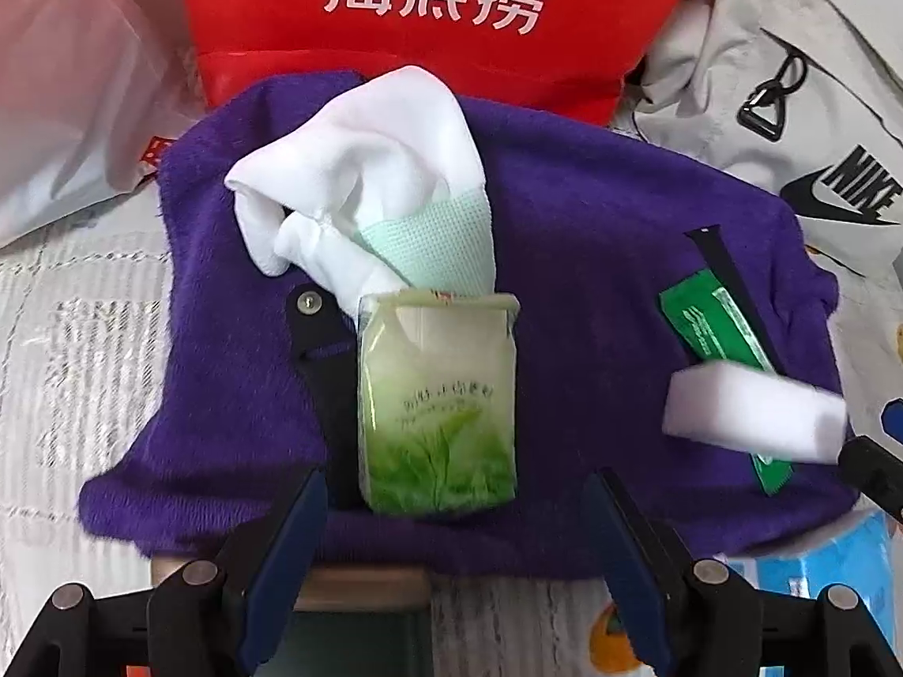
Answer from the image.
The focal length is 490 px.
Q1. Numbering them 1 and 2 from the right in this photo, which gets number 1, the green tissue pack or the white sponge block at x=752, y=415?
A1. the white sponge block

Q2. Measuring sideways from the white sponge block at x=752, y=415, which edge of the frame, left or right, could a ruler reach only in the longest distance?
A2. left

